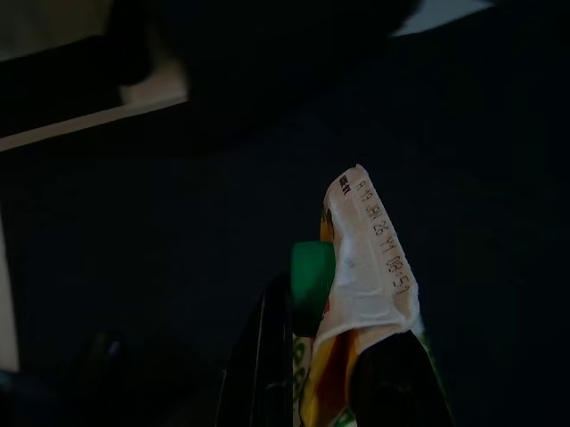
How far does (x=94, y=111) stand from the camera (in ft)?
2.47

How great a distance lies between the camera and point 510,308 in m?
0.65

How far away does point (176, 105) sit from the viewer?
0.76 metres

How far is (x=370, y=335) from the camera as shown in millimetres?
68

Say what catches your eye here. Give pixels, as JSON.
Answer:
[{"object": "carton", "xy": [365, 294]}]

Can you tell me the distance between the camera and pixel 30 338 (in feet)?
2.10

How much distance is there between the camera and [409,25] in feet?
2.70
